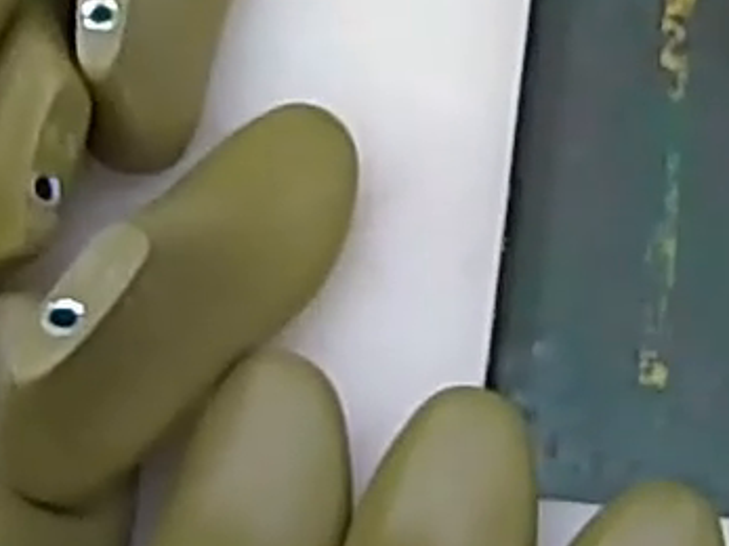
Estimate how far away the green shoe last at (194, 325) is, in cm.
59.8
